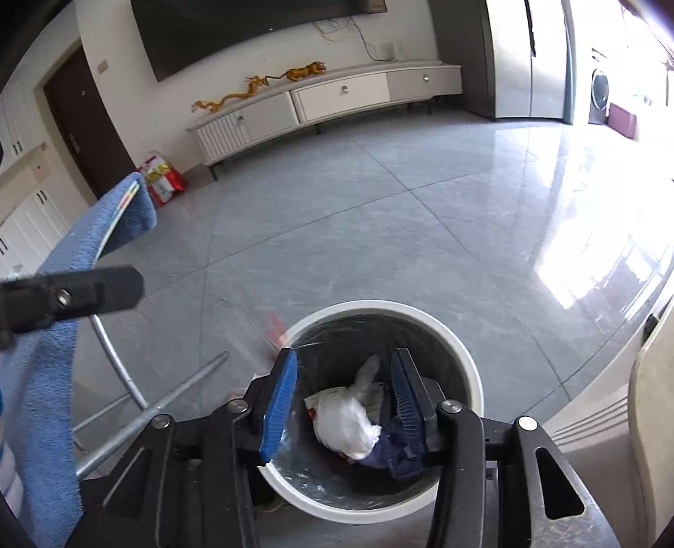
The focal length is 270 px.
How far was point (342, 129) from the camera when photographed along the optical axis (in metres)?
1.513

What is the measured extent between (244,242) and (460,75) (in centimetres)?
177.2

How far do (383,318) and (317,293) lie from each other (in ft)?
1.272

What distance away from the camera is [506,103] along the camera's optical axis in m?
1.195

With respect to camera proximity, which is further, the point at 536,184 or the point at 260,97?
the point at 260,97

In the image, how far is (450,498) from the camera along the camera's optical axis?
0.039m

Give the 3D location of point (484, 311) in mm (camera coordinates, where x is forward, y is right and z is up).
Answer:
(526, 331, -82)

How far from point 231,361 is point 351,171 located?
88.9 cm

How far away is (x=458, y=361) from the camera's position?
0.233m

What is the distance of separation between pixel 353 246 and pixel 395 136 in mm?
886

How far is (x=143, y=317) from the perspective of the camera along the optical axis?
79.7 centimetres

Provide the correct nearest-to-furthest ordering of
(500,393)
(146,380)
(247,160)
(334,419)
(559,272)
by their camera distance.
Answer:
(334,419) < (500,393) < (559,272) < (146,380) < (247,160)

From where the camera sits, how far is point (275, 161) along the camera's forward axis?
139.0 cm

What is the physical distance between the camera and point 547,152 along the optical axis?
977 mm

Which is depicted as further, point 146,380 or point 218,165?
point 218,165

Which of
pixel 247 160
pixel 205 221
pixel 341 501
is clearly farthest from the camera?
pixel 247 160

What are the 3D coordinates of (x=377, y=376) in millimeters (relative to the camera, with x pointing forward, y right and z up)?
(359, 58, -146)

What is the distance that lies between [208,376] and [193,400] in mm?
78

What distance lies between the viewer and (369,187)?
0.969 meters

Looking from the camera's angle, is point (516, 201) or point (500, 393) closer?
point (500, 393)

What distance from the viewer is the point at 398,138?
1.258m

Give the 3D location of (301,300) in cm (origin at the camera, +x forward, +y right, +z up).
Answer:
(67.4, -9.0, -6.8)

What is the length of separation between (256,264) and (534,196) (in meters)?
1.022
